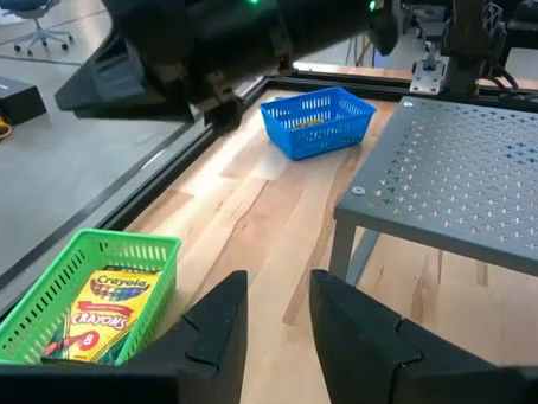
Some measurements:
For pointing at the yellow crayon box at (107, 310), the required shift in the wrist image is down.
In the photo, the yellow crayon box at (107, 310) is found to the left of the gripper.
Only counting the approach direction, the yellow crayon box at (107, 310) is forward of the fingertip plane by 195 millimeters.
